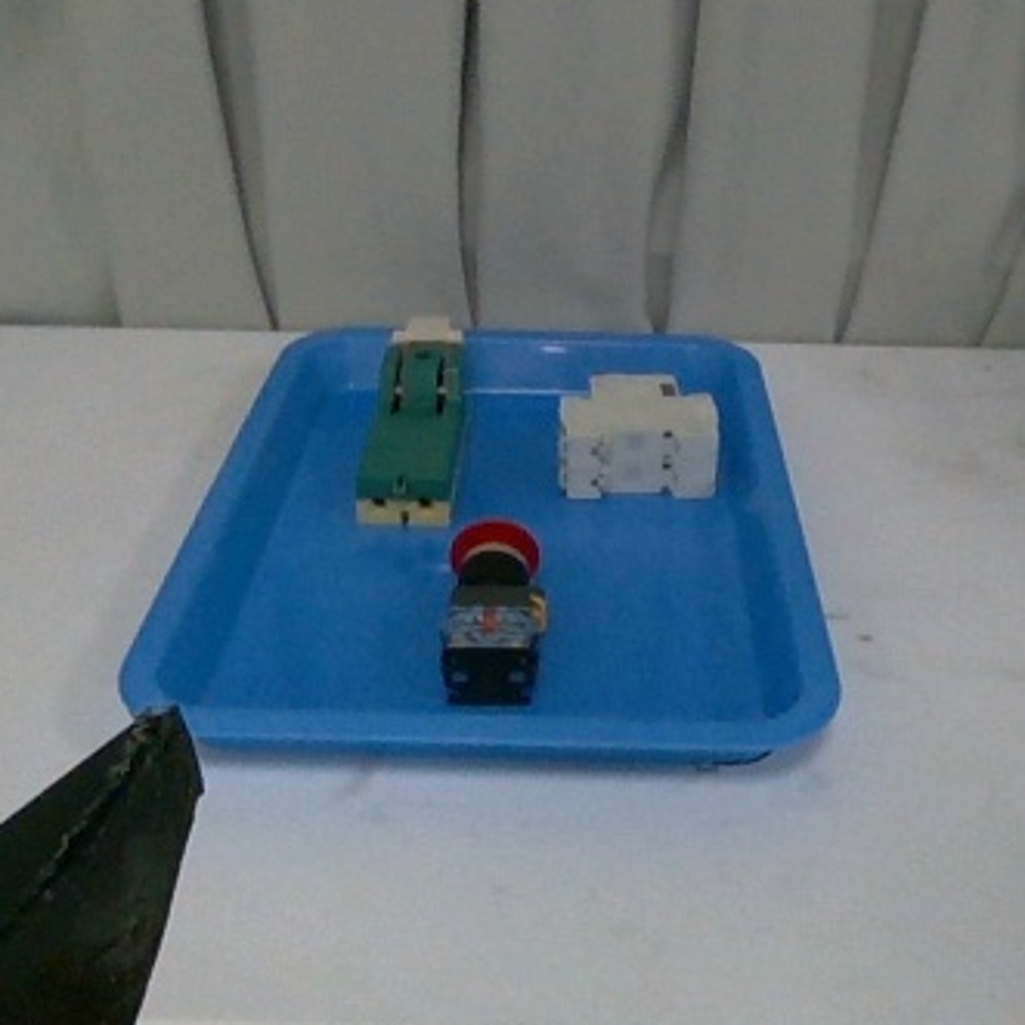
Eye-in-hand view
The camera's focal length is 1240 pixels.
Operator: Is the white terminal block at (x=636, y=435) small enough across to fit a 100 millimetres opening?
Robot: yes
Operator: Report the depth value at the white terminal block at (x=636, y=435). A rough figure will do. Answer in a sentence.
Robot: The depth of the white terminal block at (x=636, y=435) is 597 millimetres.
Operator: Estimate the distance that separates the blue tray at (x=292, y=627) and the white terminal block at (x=636, y=435). A rough figure will do. Answer in a sentence.
Robot: The vector from the blue tray at (x=292, y=627) to the white terminal block at (x=636, y=435) has a length of 186 millimetres.
